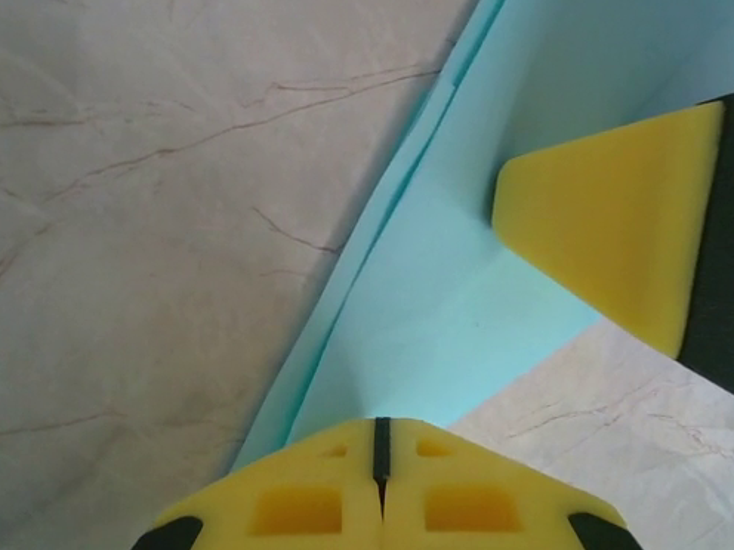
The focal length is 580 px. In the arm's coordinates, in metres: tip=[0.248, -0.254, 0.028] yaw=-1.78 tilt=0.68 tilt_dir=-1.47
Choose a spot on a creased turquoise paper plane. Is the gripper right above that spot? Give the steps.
Creased turquoise paper plane: at (631, 0)
Where the gripper would land: (344, 422)
Offset right in the picture ≈ 0.069 m
Offset up in the picture ≈ 0.073 m
Picture right, in the arm's axes = (cos(yaw), sin(yaw)) = (cos(-1.78), sin(-1.78)) = (-0.208, -0.978)
Picture up, in the arm's axes = (-sin(yaw), cos(yaw)) = (0.978, -0.208)
Move = offset right × picture right + offset up × picture up = 0.069 × (-0.208, -0.978) + 0.073 × (0.978, -0.208) = (0.057, -0.083) m
Target = tip + move = (0.248, -0.254) + (0.057, -0.083) = (0.305, -0.337) m
Distance to move = √(0.057² + (-0.083)²) = 0.101 m
Lined up (within 0.02 m)? 0.101 ≥ 0.02, so no
